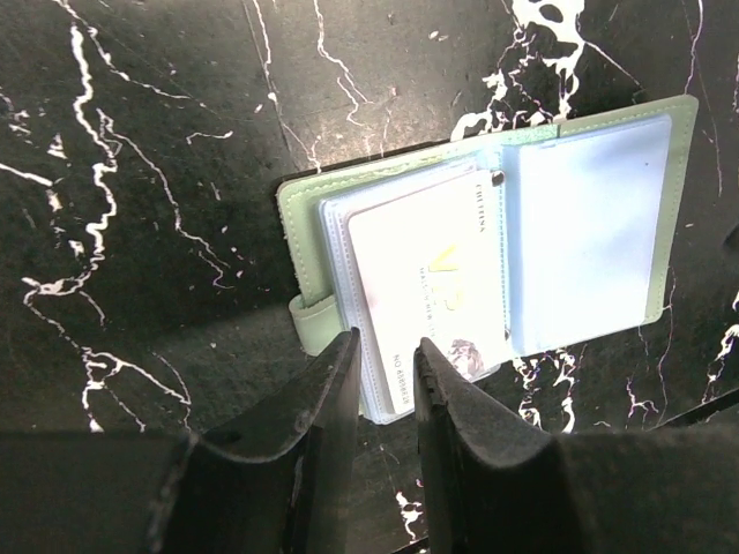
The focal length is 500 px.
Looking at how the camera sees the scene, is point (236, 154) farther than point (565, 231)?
No

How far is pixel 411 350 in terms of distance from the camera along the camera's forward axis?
0.188 meters

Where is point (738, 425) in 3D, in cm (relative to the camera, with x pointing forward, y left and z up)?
(32.4, -25.1, -10.1)

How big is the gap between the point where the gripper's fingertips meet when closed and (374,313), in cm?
2.9

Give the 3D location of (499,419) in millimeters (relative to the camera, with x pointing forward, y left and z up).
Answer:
(83, -22, -24)

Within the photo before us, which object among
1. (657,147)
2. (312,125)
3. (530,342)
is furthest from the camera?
(530,342)

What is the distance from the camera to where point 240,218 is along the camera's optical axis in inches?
6.47

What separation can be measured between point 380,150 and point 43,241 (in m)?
0.107

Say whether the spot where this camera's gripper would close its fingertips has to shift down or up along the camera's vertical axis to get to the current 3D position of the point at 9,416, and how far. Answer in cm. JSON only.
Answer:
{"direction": "down", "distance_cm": 2.8}

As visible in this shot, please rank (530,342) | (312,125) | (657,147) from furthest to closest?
(530,342) → (657,147) → (312,125)

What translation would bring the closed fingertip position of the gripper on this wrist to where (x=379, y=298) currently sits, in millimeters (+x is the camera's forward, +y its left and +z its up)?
(26, 1, 12)

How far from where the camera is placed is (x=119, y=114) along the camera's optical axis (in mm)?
142

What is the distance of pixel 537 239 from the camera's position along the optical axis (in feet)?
0.617

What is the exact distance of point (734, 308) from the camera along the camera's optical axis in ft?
0.867

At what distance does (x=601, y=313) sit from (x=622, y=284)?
0.016 m

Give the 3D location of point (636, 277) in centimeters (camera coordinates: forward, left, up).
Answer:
(21.0, -11.6, 0.0)

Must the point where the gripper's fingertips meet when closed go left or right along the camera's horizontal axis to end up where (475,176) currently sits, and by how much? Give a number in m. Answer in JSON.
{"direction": "right", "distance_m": 0.033}

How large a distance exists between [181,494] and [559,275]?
7.28 inches

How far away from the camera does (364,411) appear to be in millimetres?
202

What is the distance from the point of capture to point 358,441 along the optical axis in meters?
0.224

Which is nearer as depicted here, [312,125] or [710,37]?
[312,125]

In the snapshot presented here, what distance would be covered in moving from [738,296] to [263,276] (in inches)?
9.91

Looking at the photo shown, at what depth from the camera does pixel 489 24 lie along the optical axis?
0.524 feet

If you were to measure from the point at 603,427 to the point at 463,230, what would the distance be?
6.78 inches

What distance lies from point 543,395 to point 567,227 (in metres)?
0.099

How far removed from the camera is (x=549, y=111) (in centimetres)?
17.9
